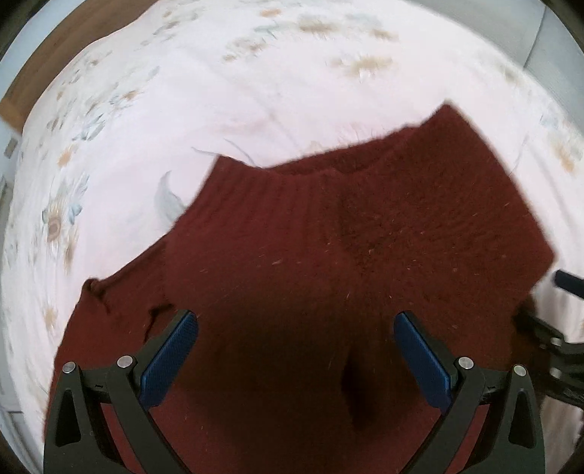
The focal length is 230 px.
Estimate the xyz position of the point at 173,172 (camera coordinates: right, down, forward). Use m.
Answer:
(-0.161, -0.089, 0.280)

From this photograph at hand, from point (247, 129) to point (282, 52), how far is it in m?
0.23

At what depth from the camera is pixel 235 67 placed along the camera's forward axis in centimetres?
35.1

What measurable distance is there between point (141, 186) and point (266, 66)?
292mm

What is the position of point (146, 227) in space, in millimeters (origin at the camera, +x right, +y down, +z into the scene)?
(-187, -13, 259)

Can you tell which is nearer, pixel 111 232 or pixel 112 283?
pixel 112 283

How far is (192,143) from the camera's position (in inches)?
11.46

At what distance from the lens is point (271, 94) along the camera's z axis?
29.9cm

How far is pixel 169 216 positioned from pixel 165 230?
19 millimetres

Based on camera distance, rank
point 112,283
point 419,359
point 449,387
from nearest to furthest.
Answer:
point 449,387 < point 419,359 < point 112,283

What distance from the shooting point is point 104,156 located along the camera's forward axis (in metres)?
0.34

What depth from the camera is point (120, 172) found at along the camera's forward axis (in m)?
0.31

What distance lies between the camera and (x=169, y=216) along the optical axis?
257 mm

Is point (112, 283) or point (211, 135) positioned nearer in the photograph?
point (112, 283)

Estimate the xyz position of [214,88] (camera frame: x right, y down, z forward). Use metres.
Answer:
(-0.137, -0.261, 0.334)

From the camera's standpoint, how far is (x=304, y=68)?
314 millimetres

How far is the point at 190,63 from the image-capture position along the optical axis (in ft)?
1.33

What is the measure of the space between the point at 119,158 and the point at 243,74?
0.890ft

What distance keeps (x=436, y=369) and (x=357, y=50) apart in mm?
481

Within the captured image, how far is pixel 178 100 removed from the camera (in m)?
0.34

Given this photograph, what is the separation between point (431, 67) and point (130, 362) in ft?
1.76

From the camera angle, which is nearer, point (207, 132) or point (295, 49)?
point (207, 132)

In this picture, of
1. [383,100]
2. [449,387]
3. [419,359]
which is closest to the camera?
[449,387]
